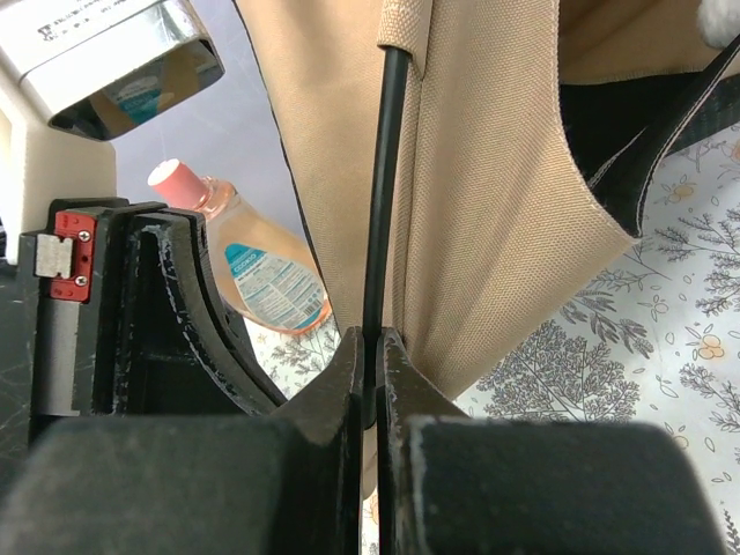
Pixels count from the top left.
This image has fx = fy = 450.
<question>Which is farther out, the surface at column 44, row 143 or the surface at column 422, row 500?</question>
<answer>The surface at column 44, row 143</answer>
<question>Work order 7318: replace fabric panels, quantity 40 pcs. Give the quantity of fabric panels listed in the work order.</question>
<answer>The work order lists 40 pcs of fabric panels.</answer>
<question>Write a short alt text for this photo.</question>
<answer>A robot gripper holds a thin black rod that runs into a tan fabric item above a floral-patterned surface.</answer>
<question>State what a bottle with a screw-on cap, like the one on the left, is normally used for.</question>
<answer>It is normally used for storing and pouring a liquid.</answer>
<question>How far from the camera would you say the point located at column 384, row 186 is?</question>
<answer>Around 12.3 centimetres</answer>
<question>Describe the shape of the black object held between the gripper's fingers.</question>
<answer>It is a long, thin, straight rod.</answer>
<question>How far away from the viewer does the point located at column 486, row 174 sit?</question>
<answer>Around 14.0 centimetres</answer>
